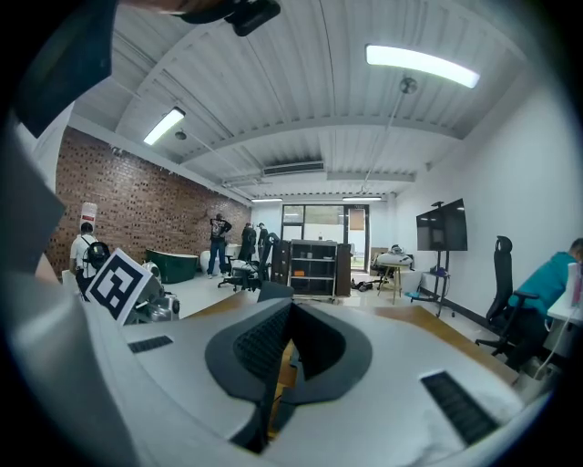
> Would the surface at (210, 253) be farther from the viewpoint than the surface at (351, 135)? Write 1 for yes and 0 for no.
1
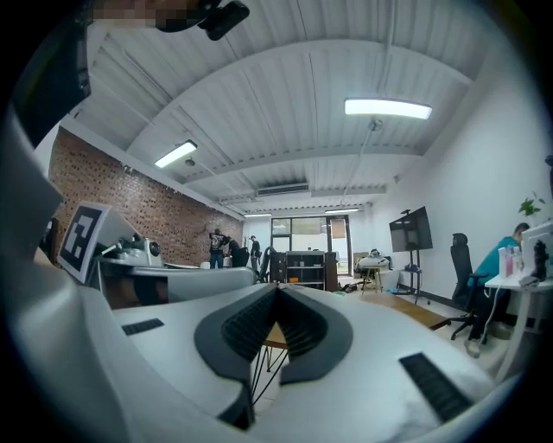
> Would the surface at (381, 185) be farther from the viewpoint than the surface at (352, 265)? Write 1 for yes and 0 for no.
0
